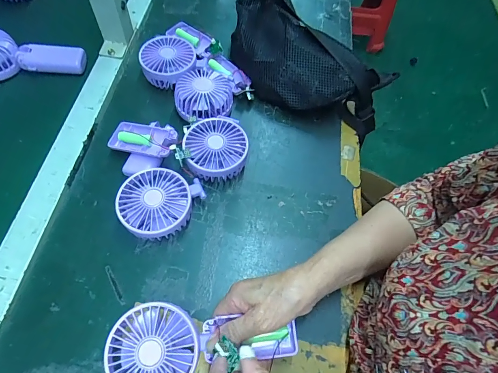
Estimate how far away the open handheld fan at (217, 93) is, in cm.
48.0
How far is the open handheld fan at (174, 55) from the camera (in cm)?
51.2
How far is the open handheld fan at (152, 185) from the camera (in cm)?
40.3
